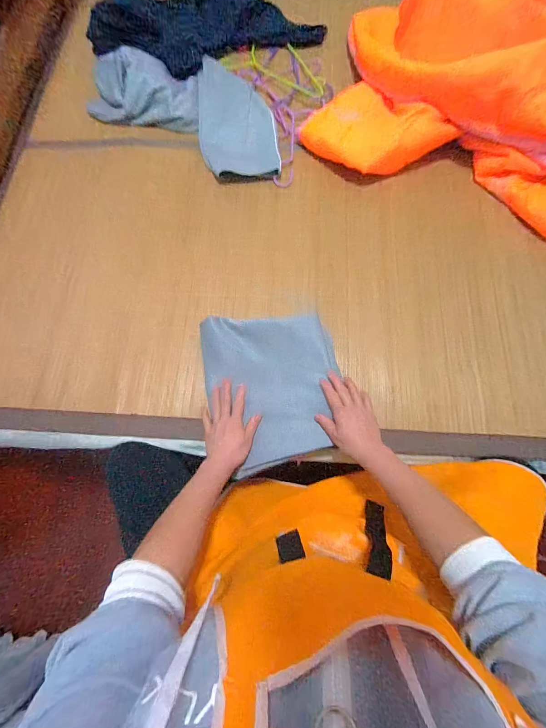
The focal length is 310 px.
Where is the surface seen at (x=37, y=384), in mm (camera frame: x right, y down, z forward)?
(-477, 42, 633)

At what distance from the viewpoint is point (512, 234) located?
704 mm

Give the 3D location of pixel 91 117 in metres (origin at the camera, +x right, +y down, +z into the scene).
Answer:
(-0.490, -0.668, 0.831)

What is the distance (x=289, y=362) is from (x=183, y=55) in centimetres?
86.5

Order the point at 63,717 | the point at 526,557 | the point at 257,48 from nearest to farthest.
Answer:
the point at 63,717, the point at 526,557, the point at 257,48

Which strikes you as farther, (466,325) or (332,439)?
(466,325)

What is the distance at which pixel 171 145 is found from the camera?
782 millimetres

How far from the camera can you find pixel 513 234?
704 millimetres

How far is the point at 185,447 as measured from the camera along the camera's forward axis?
24.00 inches

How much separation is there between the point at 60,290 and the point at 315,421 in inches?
24.57

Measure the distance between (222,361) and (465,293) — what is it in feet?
1.74

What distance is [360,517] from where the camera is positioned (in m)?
0.50

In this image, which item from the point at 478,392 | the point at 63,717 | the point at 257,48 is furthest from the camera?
the point at 257,48

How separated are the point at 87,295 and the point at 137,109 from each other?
1.707 ft

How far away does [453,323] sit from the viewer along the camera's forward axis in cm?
63.8

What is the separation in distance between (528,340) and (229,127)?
843 mm

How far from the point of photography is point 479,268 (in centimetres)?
67.6

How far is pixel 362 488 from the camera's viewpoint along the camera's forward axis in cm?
57.7

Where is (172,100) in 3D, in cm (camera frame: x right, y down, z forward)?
(-25.5, -66.8, 77.8)

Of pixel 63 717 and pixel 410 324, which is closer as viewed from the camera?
pixel 63 717

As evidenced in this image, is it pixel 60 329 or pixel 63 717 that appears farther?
pixel 60 329

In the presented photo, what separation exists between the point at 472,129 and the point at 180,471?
3.142ft

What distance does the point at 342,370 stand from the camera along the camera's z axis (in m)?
0.63
